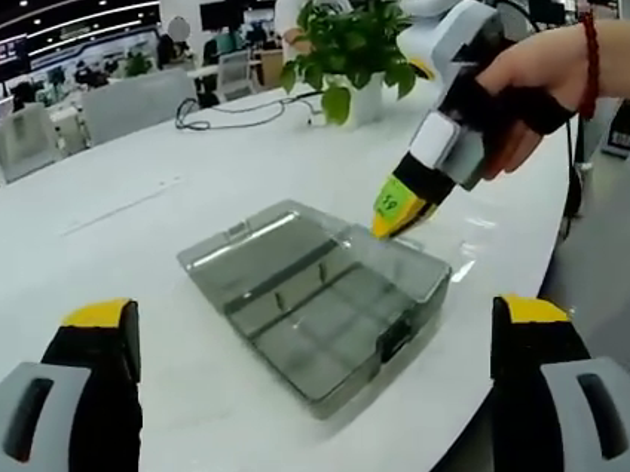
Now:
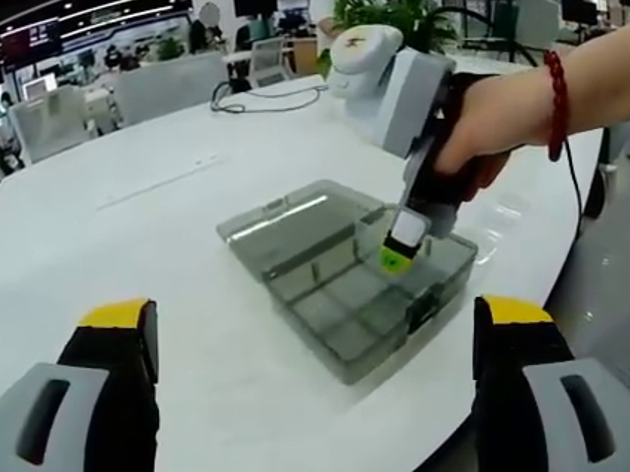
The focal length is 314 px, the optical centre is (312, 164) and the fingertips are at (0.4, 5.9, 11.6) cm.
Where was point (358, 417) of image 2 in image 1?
[330, 456]
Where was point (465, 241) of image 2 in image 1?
[437, 258]
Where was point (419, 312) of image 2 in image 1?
[391, 342]
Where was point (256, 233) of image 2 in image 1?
[218, 260]
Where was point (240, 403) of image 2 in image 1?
[208, 441]
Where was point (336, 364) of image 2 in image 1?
[304, 402]
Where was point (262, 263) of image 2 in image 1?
[224, 294]
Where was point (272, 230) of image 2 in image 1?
[235, 256]
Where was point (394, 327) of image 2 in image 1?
[368, 357]
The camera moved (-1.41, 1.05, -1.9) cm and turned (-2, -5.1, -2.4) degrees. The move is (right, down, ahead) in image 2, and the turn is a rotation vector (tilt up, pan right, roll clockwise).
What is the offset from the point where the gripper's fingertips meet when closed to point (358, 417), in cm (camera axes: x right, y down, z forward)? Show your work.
Match in image 1: (330, 456)
Lens distortion: too large to triangulate
Depth ≈ 16.6 cm
Right of the camera ≈ 3.3 cm
Down from the camera ≈ 17.9 cm
From the fingertips = (right, down, depth) - fingertips = (3.3, 17.9, 16.6) - (0.4, 5.9, 11.6) = (2.9, 12.0, 5.0) cm
Is that point where the fingertips would close? no
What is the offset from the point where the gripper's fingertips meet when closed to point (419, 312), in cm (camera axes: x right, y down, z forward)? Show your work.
Match in image 1: (391, 342)
Lens distortion: too large to triangulate
Depth ≈ 20.7 cm
Right of the camera ≈ 8.0 cm
Down from the camera ≈ 11.1 cm
From the fingertips = (right, down, depth) - fingertips = (8.0, 11.1, 20.7) - (0.4, 5.9, 11.6) = (7.6, 5.2, 9.1) cm
Is that point where the fingertips would close? no
